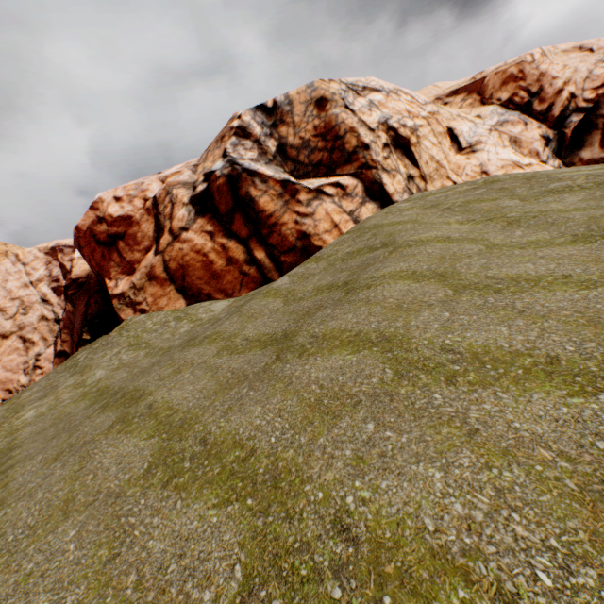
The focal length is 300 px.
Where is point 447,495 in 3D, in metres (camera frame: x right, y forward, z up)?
(1.29, 2.66, -1.71)

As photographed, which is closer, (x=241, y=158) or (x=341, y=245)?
(x=341, y=245)

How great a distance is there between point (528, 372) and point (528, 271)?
3845 mm

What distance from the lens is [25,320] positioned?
46.3 meters

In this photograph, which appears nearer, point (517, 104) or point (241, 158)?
point (241, 158)

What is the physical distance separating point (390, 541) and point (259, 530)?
133 cm

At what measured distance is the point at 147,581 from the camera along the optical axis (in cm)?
296

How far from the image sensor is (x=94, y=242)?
82.7 ft

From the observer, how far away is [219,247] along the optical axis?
68.6 feet

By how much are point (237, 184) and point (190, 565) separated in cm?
2015

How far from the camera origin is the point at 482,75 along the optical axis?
33.3 meters

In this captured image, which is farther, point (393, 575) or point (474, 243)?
point (474, 243)

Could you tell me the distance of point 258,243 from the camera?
67.2ft

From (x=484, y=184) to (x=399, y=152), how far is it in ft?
25.5

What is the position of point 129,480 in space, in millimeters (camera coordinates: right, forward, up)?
(-2707, 4746, -2811)

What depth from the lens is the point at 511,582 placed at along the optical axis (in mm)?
2055

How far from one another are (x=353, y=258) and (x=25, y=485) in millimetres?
11473

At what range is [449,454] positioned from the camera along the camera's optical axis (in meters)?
3.04

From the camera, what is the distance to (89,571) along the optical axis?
3.38m

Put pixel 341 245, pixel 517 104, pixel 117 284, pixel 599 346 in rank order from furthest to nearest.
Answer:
pixel 517 104 > pixel 117 284 > pixel 341 245 > pixel 599 346

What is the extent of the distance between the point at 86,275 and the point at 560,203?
122 feet

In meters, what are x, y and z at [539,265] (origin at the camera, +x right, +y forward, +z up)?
(5.34, 6.79, 0.82)

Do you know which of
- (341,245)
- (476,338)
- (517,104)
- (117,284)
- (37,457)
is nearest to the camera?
(476,338)
